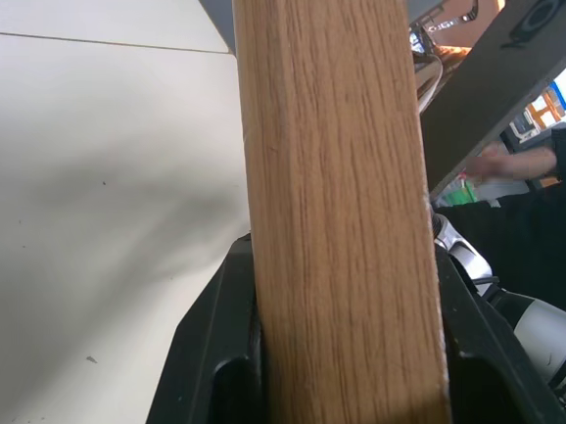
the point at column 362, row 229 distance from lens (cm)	6.2
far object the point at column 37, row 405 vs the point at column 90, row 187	point at column 90, row 187
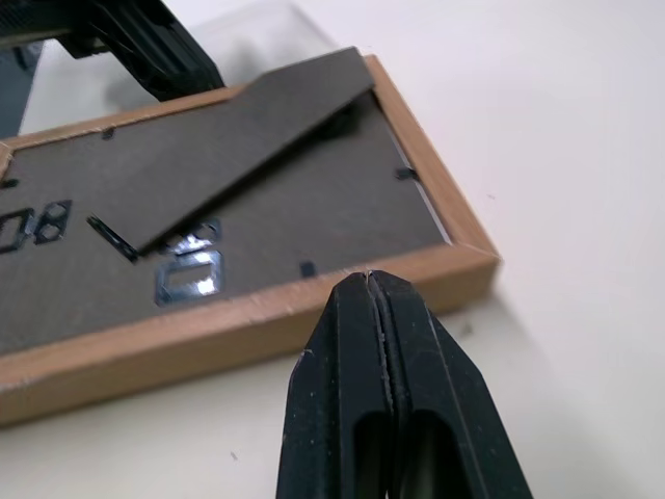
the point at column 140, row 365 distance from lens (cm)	11.1
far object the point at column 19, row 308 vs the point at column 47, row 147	point at column 47, row 147
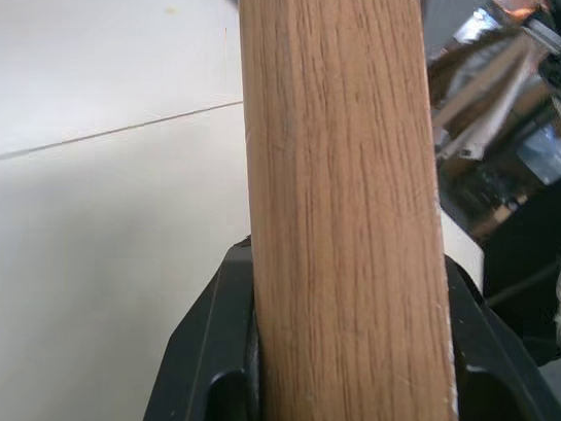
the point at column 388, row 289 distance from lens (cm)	5.9
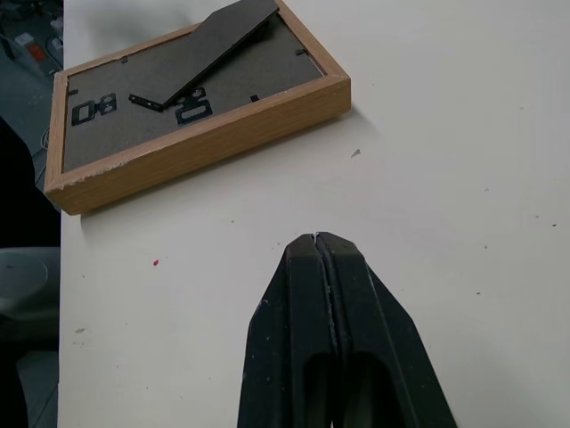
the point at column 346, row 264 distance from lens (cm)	7.4
